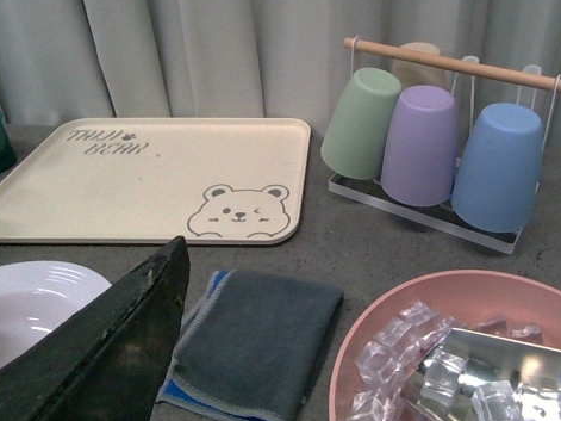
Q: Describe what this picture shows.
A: A dark gripper reaches over a grey surface with a cream bear-print tray, a folded dark cloth, a white dish, a rack of pastel cups and a pink bowl holding clear ice-like cubes.
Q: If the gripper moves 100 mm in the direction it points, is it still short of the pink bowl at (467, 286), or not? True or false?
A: true
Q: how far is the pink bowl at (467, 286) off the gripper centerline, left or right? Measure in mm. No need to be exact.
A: right 88
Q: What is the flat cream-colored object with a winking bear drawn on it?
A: It is a tray with rounded corners.
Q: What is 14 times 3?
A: 14 times 3 is 42.
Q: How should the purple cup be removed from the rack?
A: Grip it and lift it up off its prong.
